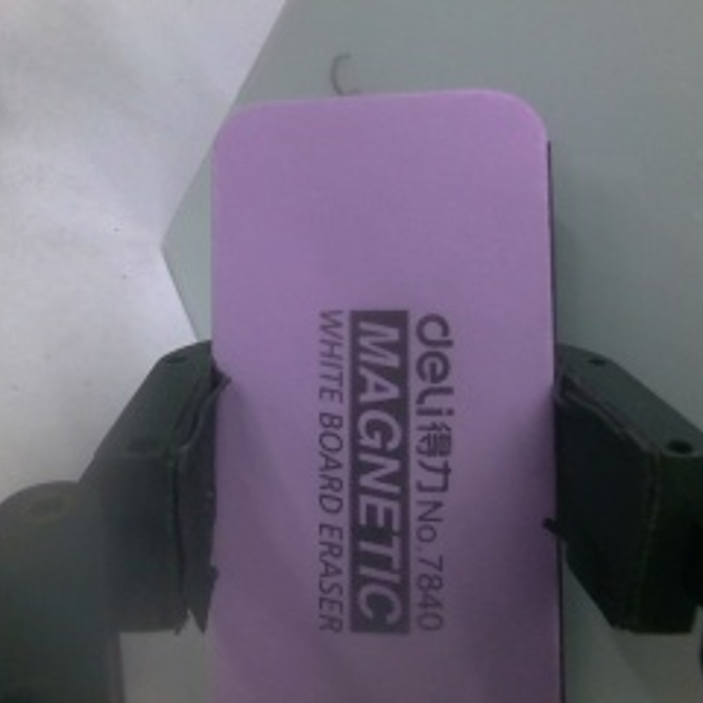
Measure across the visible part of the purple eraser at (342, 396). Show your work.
Physical span ≈ 4.6 cm
Edges: (224, 396), (549, 396)
Span in the image = 549 - 224 = 325 px
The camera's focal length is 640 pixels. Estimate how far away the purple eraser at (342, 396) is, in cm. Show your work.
Depth = focal length · physical span / span in the image = 640 · 4.6 / 325 = 9.1 cm
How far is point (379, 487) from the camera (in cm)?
8.9
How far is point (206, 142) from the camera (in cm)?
25.6
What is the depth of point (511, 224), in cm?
8.8
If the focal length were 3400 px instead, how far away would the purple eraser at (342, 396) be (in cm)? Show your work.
Depth = focal length · physical span / span in the image = 3400 · 4.6 / 325 = 48.1 cm
